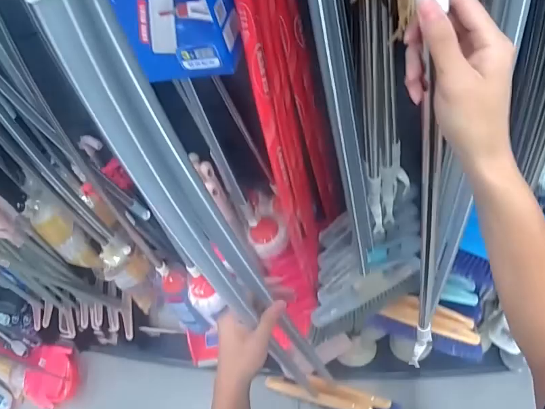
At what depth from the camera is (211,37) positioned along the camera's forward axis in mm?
440

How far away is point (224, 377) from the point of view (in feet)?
1.53

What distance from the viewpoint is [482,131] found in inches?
9.89

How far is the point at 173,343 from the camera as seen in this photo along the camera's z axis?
1.54 m

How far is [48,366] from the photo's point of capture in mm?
1703

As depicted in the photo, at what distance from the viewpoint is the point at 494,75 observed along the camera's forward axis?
0.23 metres

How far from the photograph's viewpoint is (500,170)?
0.27 metres

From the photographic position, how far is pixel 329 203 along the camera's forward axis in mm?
1017
